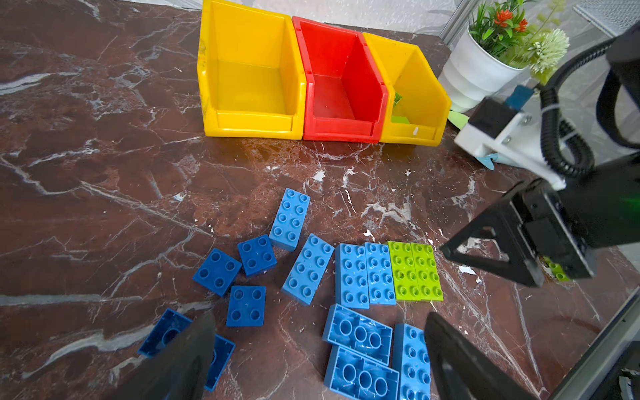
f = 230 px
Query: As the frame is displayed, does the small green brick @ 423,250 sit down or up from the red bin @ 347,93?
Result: Down
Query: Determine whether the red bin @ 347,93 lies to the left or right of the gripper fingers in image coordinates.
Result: Right
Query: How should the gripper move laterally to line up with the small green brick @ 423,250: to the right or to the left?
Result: Right
